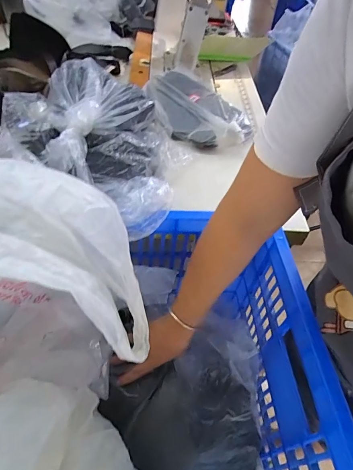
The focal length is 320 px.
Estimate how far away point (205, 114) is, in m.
0.699
